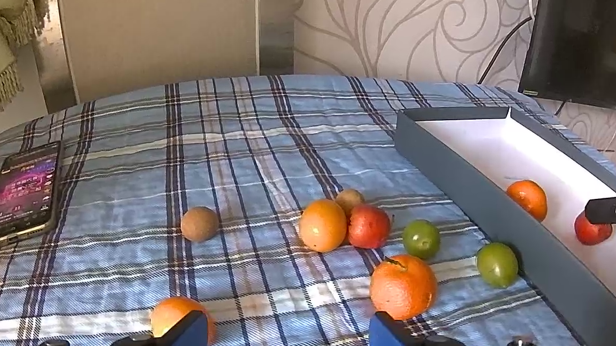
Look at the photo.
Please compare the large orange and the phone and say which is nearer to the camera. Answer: That's the large orange.
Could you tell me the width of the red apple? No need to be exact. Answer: I'd put it at 1in.
